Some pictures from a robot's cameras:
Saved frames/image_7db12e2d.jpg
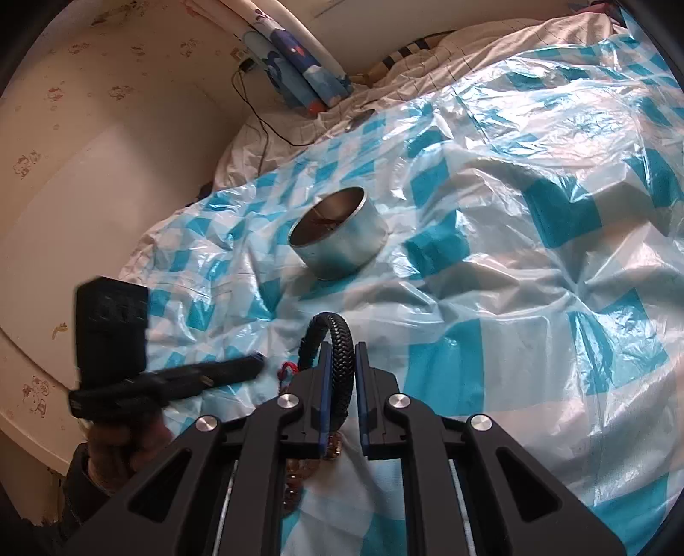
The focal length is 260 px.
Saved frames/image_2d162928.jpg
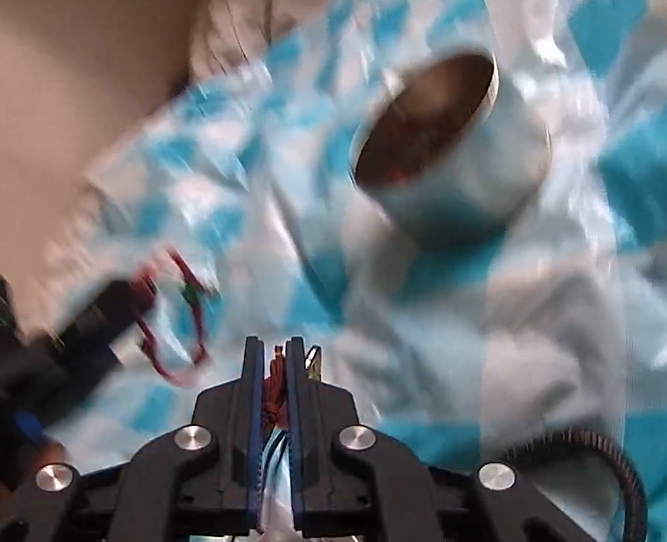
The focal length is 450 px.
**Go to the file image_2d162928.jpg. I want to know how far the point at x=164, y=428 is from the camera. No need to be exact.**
In camera coordinates, the point at x=164, y=428 has a depth of 362 mm.

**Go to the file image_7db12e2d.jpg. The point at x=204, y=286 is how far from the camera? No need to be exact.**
The distance between the camera and the point at x=204, y=286 comes out to 464 mm.

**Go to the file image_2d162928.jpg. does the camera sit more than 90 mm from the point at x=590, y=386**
yep

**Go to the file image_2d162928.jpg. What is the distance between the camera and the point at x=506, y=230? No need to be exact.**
Along the camera's viewing axis, the point at x=506, y=230 is 193 mm out.

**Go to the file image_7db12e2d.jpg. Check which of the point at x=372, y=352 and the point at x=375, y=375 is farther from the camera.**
Between the point at x=372, y=352 and the point at x=375, y=375, the more distant from the lens is the point at x=372, y=352.

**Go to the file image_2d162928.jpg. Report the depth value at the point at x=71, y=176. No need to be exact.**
The point at x=71, y=176 lies at roughly 755 mm from the camera.

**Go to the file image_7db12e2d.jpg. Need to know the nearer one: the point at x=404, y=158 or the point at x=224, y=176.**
Of the point at x=404, y=158 and the point at x=224, y=176, the camera is closer to the point at x=404, y=158.

